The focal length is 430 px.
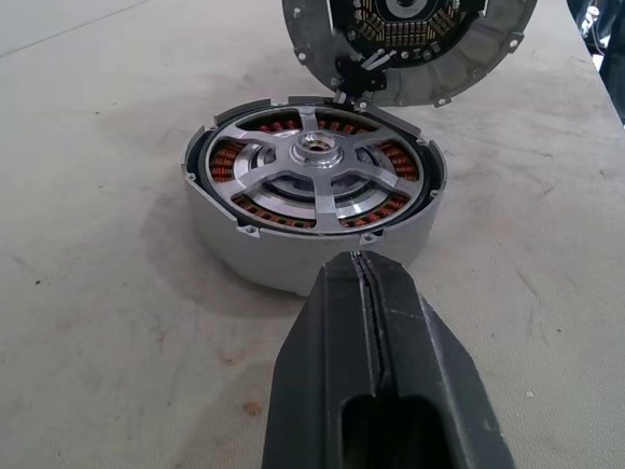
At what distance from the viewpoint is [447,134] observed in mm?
239

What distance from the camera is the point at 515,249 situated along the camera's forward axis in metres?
0.170

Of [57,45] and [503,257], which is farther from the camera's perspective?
[57,45]

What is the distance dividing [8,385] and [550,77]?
1.201 ft

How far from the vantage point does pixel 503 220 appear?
0.184 m

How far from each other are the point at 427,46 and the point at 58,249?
0.167 m

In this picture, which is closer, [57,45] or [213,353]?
[213,353]

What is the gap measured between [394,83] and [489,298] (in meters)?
0.099

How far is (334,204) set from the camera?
14.7cm

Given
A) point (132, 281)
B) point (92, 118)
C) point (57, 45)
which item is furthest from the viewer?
point (57, 45)

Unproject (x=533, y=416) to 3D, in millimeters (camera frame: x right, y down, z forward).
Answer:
(62, 51, 118)

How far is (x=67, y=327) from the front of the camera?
0.444 ft

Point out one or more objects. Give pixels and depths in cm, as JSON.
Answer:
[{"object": "lid", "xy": [476, 46], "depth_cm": 17.0}, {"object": "spoked rotor", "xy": [315, 170], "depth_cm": 15.8}]

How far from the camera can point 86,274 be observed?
0.499ft

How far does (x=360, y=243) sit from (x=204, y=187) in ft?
0.194

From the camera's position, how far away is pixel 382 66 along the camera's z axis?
17.9cm

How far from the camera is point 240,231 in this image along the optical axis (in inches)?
5.35

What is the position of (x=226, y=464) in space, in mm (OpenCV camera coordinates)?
(-22, 58, 107)
